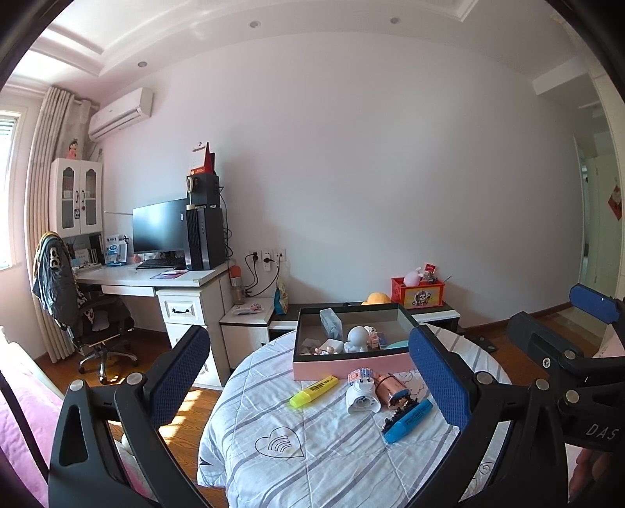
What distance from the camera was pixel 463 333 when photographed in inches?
49.98

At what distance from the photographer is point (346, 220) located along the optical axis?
1.591m

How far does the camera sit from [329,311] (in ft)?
1.968

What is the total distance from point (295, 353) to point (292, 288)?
124.6 centimetres

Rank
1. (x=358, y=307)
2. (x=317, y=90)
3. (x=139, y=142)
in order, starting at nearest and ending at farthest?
(x=358, y=307) < (x=317, y=90) < (x=139, y=142)

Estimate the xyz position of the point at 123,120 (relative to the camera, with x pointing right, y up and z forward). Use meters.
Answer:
(-1.687, 1.252, 1.443)

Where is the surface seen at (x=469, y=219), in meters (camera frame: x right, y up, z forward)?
(1.246, 0.291, 1.535)

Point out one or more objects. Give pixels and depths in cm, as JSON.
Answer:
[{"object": "round table", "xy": [312, 449], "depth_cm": 25.2}, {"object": "pink box", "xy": [351, 367], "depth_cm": 41.5}, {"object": "yellow marker", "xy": [314, 390], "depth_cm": 37.1}]

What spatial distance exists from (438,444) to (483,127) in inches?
87.30

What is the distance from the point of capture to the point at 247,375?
43.4 cm

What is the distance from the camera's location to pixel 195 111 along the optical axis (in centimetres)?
151.9

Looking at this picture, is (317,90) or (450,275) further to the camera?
(450,275)

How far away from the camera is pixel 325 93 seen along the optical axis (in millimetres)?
1459

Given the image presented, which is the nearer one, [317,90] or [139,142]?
[317,90]

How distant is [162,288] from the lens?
1.176 metres

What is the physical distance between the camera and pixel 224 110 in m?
1.511

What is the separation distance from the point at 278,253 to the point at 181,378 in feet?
5.181

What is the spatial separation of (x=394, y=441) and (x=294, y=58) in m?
2.176
